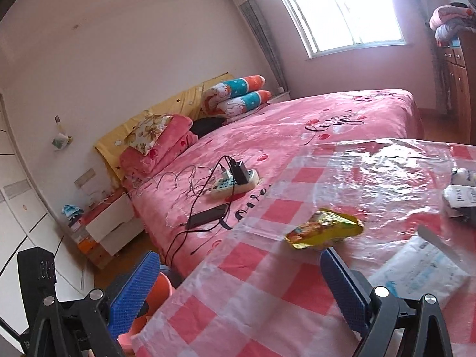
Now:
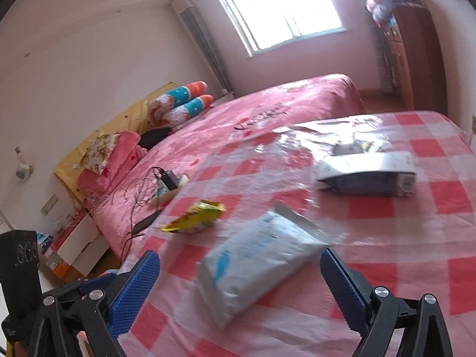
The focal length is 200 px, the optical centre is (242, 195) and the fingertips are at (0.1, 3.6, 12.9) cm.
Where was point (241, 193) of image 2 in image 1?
[365, 206]
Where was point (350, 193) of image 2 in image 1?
[475, 226]
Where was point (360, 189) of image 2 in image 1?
out of view
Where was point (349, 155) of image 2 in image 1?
[471, 186]
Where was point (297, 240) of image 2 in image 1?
[452, 271]
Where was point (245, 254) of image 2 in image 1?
[413, 287]
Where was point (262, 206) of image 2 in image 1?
[399, 227]
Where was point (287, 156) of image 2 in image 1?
[403, 173]
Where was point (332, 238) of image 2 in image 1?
[470, 269]
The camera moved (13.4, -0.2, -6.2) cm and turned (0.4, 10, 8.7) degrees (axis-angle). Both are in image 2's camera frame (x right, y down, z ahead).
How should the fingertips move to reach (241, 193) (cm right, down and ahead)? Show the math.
Match in image 1: (365, 206)
Lens distortion: too large to triangulate
Depth by eye ≈ 33.4 cm
Right of the camera = (x − centre x) × depth ÷ focal length = (241 − 242) × 33.4 ÷ 200 = -0.2 cm
Down from the camera = (y − centre y) × depth ÷ focal length = (193 − 195) × 33.4 ÷ 200 = -0.3 cm
From the fingertips = (right, down, depth) − fingertips = (-0.2, -0.3, 33.4) − (0.1, 3.6, 12.9) = (-0.3, -3.9, 20.5) cm
Between the fingers? no
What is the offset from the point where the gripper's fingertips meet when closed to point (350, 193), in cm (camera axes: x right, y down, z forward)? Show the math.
Match in image 1: (475, 226)
Lens distortion: too large to triangulate
Depth by eye ≈ 21.7 cm
Right of the camera ≈ 13.2 cm
Down from the camera ≈ -0.2 cm
From the fingertips = (right, down, depth) − fingertips = (13.2, -0.2, 21.7) − (0.1, 3.6, 12.9) = (13.1, -3.8, 8.8) cm
Between the fingers? no
